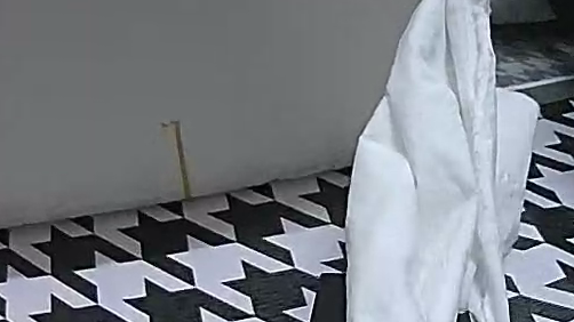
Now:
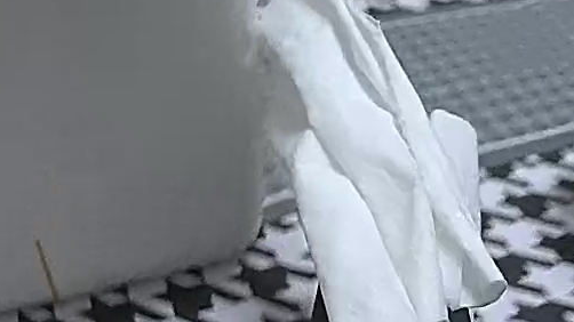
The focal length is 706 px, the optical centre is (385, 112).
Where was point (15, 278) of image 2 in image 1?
[136, 172]
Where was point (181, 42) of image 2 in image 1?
out of view
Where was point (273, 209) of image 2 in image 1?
hidden
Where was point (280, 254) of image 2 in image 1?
hidden
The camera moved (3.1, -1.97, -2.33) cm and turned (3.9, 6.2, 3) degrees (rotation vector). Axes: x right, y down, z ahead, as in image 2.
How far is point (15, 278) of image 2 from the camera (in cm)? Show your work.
Match in image 1: (136, 172)
Lens distortion: too large to triangulate
Depth by eye ≈ 18.1 cm
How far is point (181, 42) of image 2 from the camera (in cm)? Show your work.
Match in image 1: out of view, so can't triangulate
Depth by eye ≈ 16.5 cm
